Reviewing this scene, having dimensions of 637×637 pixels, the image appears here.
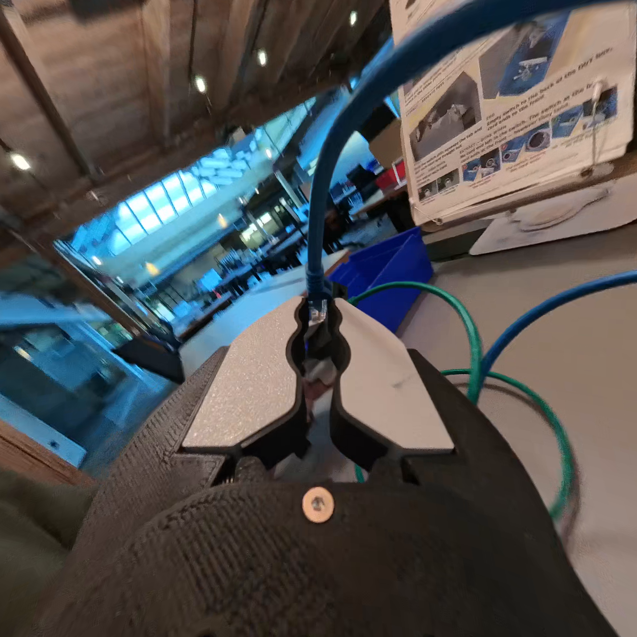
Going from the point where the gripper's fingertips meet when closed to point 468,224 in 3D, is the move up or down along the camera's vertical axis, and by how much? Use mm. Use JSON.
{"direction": "up", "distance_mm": 222}

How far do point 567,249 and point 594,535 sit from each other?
0.363 meters

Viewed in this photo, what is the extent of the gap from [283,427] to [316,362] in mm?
286

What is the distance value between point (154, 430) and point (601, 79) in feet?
1.622

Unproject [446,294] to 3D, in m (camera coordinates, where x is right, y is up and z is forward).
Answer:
(0.113, 0.021, 0.236)

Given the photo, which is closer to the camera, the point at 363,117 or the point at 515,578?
the point at 515,578

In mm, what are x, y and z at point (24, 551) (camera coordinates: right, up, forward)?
(-284, -225, 258)

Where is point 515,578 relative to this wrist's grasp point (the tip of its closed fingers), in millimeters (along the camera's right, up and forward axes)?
(30, -49, -103)

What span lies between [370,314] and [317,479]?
246mm

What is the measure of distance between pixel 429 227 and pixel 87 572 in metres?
0.565

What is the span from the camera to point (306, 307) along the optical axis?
123 mm

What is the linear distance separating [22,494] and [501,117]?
772mm

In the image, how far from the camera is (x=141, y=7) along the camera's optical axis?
8.848ft

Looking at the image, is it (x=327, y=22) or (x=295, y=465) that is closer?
(x=295, y=465)

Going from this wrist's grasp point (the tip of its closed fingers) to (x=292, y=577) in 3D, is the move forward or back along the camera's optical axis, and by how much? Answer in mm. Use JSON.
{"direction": "back", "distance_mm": 103}

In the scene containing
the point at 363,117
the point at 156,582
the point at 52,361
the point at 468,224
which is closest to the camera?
the point at 156,582

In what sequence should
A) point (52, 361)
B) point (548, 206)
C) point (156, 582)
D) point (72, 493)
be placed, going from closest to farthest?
point (156, 582) → point (72, 493) → point (548, 206) → point (52, 361)

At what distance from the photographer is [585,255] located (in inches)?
13.77

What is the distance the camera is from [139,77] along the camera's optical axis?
3388 mm

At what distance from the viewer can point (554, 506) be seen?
184mm

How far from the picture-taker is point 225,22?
138.53 inches

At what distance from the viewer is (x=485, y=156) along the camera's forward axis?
396mm

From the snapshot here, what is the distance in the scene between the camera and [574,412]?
223 mm

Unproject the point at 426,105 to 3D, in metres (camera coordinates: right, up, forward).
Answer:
(0.184, 0.362, 0.454)

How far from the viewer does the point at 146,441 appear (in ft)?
0.212

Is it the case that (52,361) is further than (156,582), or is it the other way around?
(52,361)

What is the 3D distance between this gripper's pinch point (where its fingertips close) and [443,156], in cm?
45.3
